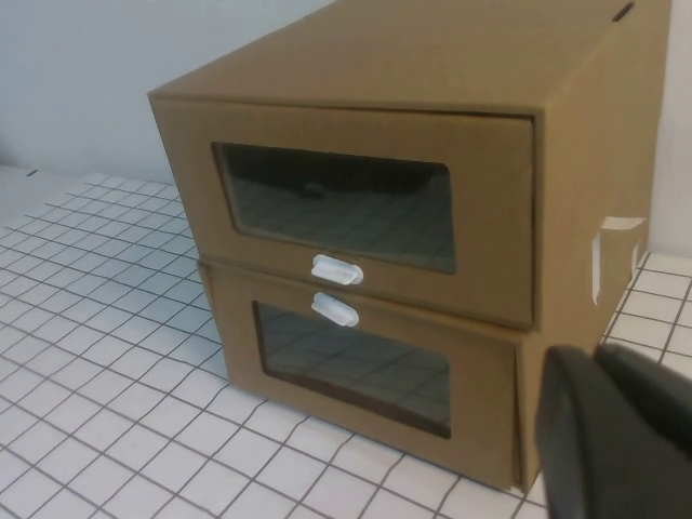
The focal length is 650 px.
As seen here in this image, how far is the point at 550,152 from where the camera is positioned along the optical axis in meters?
0.342

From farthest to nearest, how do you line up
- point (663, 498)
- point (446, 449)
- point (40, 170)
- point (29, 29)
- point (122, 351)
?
point (40, 170) > point (29, 29) > point (122, 351) > point (446, 449) > point (663, 498)

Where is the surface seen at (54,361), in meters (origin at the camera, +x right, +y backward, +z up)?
(-0.307, -0.715, -0.103)

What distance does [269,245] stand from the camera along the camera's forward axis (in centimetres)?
49.0

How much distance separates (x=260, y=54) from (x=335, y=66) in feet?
0.314

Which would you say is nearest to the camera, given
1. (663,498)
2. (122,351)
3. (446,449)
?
(663,498)

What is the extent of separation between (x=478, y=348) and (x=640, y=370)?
0.325 metres

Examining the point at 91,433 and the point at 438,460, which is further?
the point at 91,433

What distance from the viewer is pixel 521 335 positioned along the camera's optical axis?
15.62 inches

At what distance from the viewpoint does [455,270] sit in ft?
1.313

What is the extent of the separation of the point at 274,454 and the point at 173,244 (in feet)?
1.462

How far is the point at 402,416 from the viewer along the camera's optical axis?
0.500m

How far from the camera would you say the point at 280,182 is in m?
0.455

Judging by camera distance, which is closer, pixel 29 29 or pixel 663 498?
pixel 663 498

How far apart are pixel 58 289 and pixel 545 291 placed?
678 mm

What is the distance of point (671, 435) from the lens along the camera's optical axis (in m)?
0.085

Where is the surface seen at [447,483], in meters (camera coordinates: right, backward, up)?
(0.082, -0.489, -0.162)

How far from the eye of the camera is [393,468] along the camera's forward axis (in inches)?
20.06

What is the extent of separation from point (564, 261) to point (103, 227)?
2.544 ft

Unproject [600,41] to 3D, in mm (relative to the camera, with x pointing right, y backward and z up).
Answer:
(159, -399, 137)

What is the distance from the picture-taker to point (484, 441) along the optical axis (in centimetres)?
45.6

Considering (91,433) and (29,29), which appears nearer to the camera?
(91,433)

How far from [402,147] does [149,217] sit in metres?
0.701
